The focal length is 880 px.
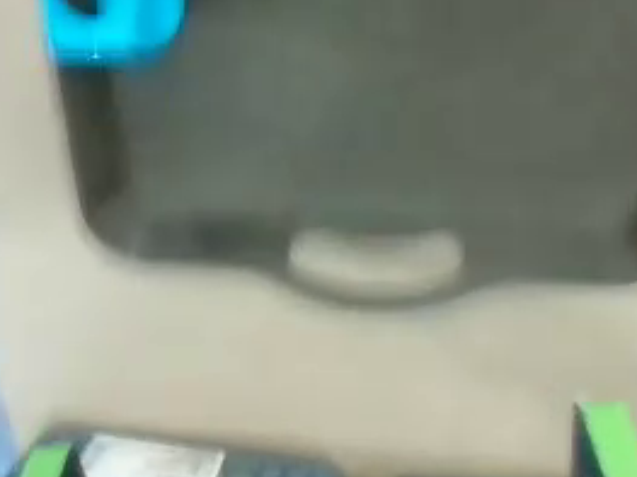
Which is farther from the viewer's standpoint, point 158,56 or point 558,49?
point 158,56

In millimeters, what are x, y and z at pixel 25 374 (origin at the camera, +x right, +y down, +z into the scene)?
(-181, 86, 524)

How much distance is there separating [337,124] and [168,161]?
0.286ft

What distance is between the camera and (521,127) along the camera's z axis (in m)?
0.391

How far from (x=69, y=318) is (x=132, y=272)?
57 millimetres

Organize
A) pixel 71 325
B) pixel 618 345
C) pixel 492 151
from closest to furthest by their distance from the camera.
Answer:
1. pixel 492 151
2. pixel 618 345
3. pixel 71 325

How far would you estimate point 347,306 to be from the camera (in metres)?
0.412

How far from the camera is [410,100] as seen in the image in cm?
39.3

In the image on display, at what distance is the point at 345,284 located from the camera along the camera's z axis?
448mm

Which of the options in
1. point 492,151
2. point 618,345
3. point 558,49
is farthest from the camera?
point 618,345

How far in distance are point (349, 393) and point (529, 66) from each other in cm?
21.0

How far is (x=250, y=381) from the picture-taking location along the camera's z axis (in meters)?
0.495

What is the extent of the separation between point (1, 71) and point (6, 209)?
0.082 metres

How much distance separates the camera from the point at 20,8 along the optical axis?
1.319 ft

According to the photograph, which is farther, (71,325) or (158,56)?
(71,325)

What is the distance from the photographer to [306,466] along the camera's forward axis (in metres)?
0.509

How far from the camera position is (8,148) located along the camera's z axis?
444 mm

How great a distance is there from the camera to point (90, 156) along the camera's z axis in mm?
411

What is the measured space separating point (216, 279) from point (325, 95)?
12.2 centimetres

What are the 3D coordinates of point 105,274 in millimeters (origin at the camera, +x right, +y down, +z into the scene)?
(-117, 20, 474)

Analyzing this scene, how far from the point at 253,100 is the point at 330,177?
5.2cm

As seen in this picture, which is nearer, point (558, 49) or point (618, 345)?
point (558, 49)

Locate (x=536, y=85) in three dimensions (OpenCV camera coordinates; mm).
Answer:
(98, -67, 381)
